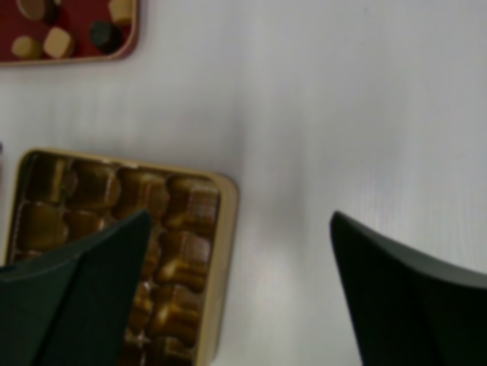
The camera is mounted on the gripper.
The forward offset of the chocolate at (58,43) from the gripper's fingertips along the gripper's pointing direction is 8.1 inches.
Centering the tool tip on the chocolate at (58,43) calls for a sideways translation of 7.1 inches left.
